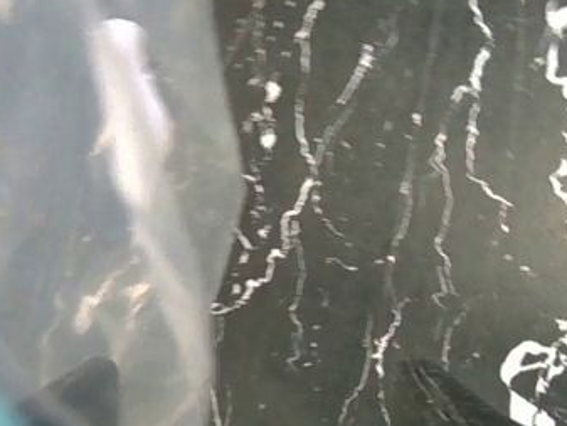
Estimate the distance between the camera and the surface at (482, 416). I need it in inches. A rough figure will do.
~4 inches
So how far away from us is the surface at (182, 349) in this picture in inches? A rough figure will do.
~14 inches
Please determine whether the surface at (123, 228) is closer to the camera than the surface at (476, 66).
no
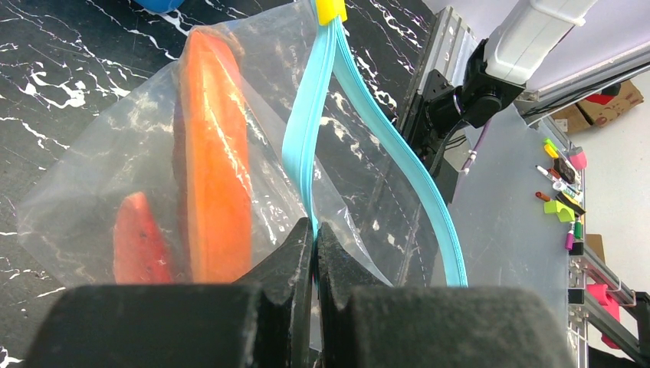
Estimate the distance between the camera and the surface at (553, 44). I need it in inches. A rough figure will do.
~14 inches
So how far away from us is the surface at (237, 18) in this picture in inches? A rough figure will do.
~15 inches
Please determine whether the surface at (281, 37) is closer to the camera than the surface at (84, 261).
no
